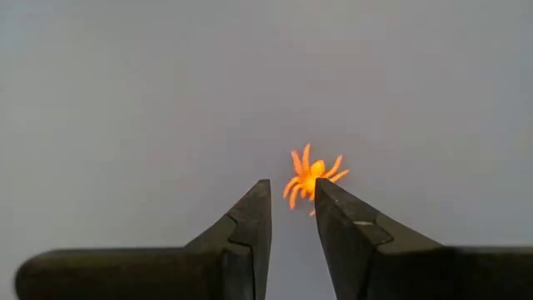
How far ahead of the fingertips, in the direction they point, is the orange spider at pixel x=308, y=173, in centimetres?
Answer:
2.6 centimetres.
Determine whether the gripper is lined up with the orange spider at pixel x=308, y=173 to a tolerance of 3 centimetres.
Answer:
Yes.
